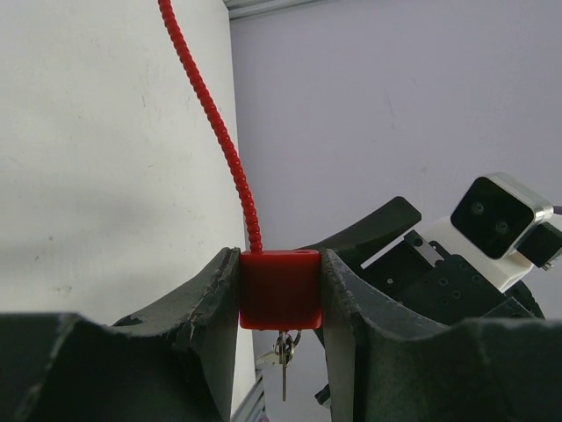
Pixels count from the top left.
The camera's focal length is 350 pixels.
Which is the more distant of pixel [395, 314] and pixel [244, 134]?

Pixel [244, 134]

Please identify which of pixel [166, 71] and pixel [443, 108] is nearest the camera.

Pixel [166, 71]

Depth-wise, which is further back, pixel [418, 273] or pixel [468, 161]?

Pixel [468, 161]

